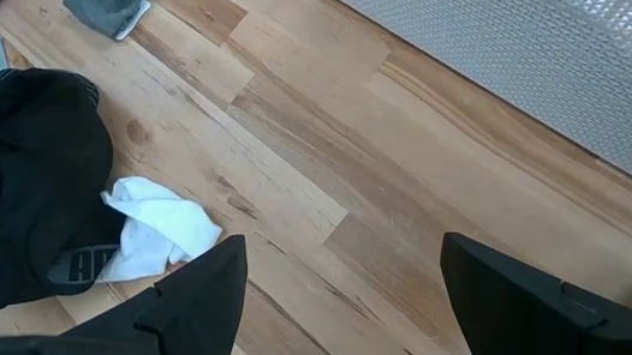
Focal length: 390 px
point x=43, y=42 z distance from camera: 42.1 cm
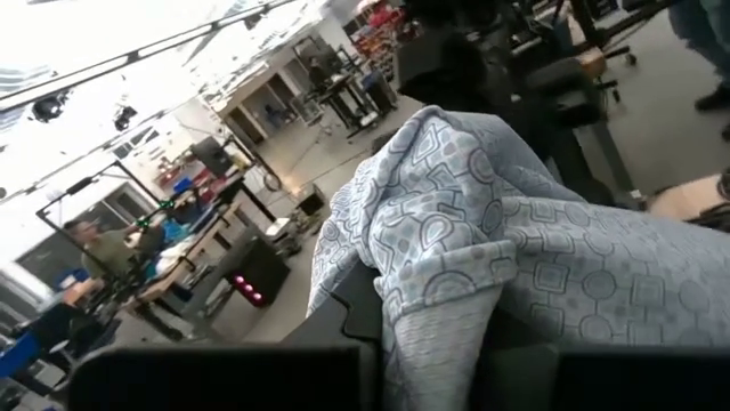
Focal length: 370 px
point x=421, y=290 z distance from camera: 6.6 cm
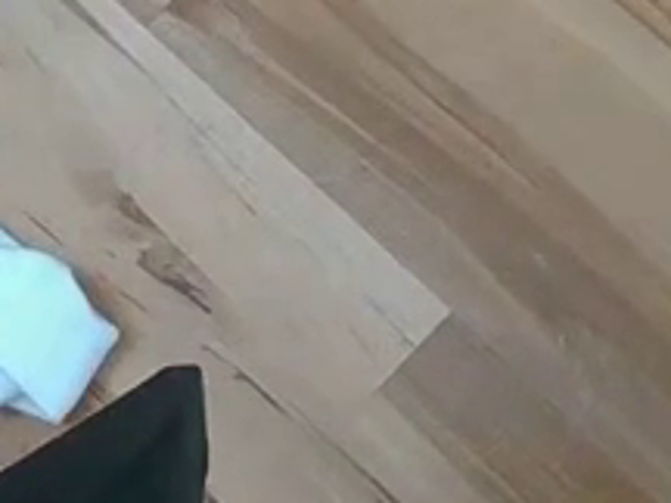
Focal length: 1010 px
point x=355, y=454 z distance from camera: 29.7 cm
